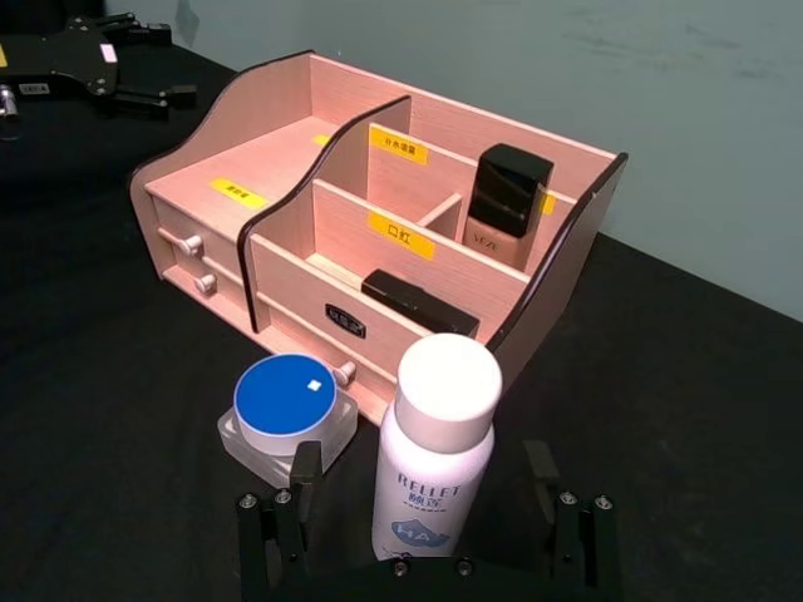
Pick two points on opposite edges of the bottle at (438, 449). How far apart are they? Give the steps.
Real span: about 3.9 cm
Opposite edges: (381, 440), (489, 457)
Span in pixels = sqrt((489 - 381)^2 + (457 - 440)^2) = 109 px
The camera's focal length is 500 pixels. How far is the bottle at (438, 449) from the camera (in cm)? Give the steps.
Distance = focal length * real span / span in pixels = 500 * 3.9 / 109 = 17.9 cm
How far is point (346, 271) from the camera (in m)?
0.353
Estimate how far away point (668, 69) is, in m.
0.401
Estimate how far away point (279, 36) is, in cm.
66.6
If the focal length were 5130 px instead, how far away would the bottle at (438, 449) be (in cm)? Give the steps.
Distance = focal length * real span / span in pixels = 5130 * 3.9 / 109 = 183.6 cm
